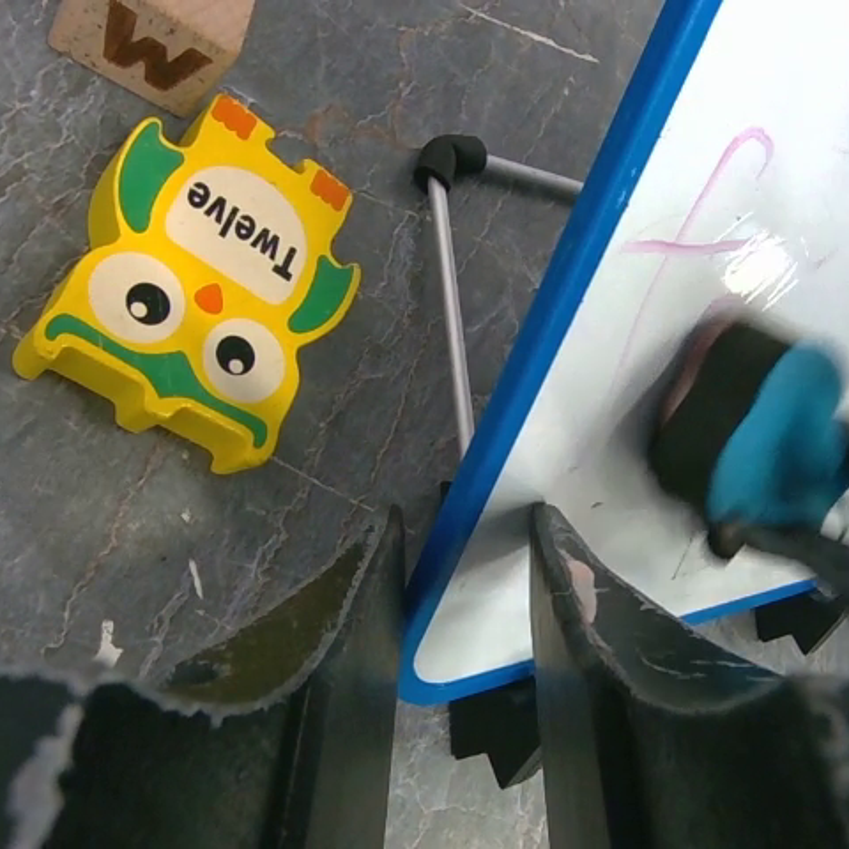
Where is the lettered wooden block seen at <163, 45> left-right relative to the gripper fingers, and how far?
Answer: left by 5.9 cm
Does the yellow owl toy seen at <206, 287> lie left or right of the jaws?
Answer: left
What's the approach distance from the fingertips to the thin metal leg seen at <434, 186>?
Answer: 11.0 cm
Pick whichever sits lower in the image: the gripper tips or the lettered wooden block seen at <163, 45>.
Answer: the gripper tips
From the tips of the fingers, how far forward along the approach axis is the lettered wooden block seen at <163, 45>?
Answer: 7.2 cm
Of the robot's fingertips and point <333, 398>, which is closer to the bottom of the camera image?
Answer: the robot's fingertips
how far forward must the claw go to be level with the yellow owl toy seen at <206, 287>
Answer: 3.6 cm
